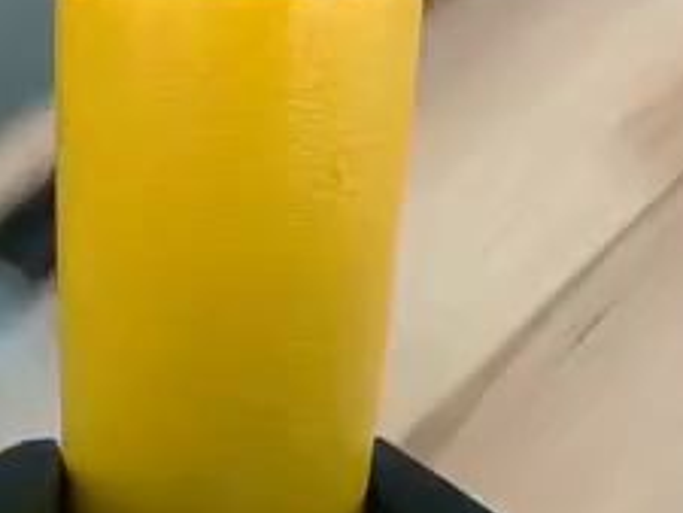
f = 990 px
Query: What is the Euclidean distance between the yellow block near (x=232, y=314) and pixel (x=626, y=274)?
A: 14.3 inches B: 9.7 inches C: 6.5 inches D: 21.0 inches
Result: B
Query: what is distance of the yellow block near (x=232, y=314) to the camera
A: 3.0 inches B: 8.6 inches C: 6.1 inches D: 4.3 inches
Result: A
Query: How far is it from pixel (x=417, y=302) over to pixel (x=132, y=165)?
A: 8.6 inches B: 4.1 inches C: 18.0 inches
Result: A
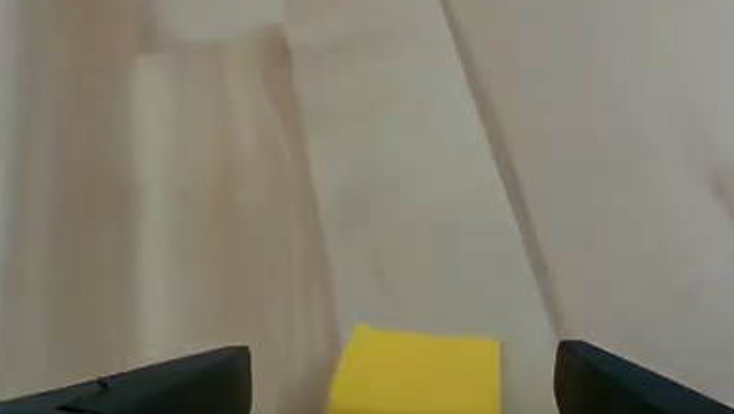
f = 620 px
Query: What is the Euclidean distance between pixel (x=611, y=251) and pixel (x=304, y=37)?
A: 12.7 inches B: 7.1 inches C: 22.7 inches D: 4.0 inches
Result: D
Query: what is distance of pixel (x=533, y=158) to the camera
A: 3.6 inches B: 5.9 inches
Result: B
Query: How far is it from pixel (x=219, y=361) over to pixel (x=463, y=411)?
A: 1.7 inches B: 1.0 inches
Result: A
